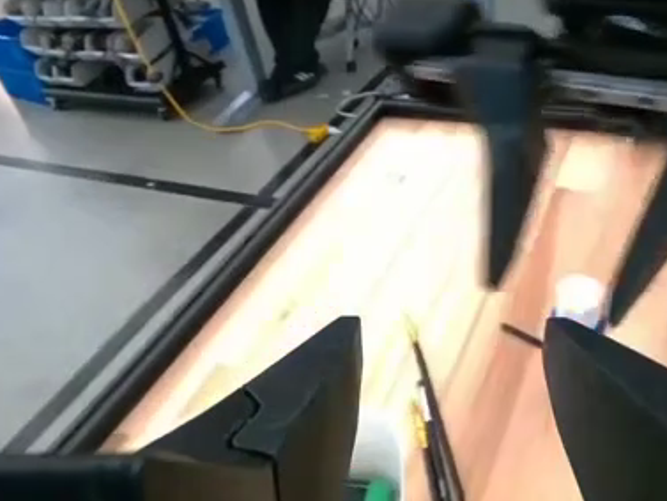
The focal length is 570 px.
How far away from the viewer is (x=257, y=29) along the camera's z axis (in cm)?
306.1

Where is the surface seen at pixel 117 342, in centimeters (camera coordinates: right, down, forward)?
(-63.8, 27.6, 180.4)

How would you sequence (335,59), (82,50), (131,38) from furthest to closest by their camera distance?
1. (335,59)
2. (82,50)
3. (131,38)

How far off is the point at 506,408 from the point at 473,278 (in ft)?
0.437

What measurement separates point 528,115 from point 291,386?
0.488 feet

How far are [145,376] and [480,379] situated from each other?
0.261m

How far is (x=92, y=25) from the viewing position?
2.781 m

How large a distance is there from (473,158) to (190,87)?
2.691 metres

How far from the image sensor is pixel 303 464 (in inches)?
2.73

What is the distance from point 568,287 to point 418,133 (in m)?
0.414

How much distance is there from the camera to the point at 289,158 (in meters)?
2.468

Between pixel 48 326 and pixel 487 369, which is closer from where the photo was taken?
pixel 487 369

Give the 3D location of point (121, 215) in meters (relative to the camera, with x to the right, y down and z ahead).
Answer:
(-0.828, -0.140, 2.379)

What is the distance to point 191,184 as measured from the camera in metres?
2.453

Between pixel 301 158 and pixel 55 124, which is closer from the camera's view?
pixel 301 158

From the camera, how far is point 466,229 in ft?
1.773

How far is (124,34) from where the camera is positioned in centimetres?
276.8

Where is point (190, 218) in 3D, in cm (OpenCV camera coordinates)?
(-53.6, -12.1, 226.3)

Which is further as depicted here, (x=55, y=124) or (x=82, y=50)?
(x=55, y=124)

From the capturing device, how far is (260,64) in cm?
300.2

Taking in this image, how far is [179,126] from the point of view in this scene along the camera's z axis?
2934 mm

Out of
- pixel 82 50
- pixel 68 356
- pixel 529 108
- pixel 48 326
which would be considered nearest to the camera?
pixel 529 108

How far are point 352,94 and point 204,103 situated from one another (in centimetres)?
80.4
